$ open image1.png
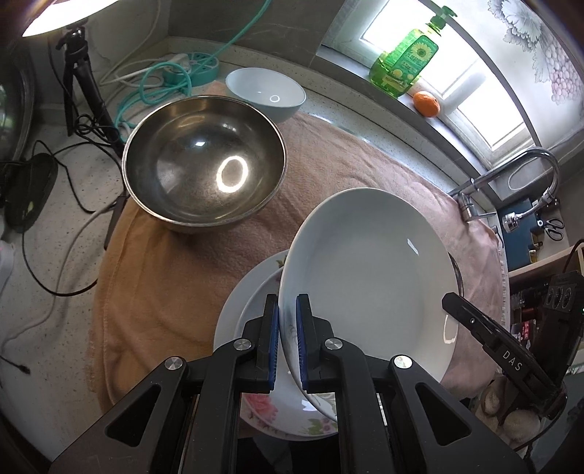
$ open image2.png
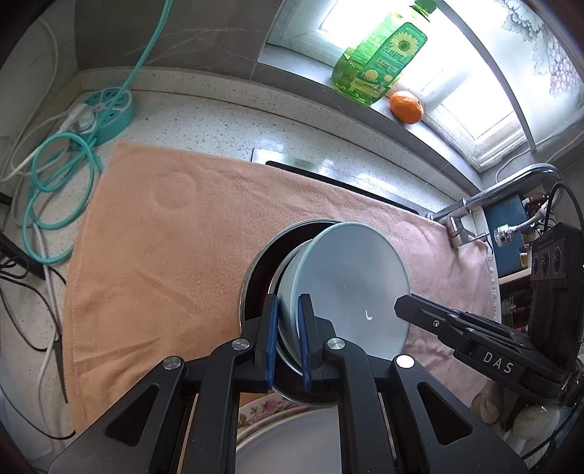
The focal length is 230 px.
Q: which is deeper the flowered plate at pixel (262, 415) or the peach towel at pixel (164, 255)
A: The peach towel.
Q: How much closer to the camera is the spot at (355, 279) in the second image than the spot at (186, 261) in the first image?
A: 1.6 inches.
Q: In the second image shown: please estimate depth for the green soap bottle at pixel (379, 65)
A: 9.5 inches.
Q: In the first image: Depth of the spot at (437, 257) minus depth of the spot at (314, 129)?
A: -5.9 inches.
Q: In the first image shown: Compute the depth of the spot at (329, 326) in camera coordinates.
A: 3.6 inches.
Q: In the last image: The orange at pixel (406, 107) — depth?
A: 12.9 inches.
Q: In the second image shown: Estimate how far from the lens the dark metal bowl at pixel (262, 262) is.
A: 5.6 inches.
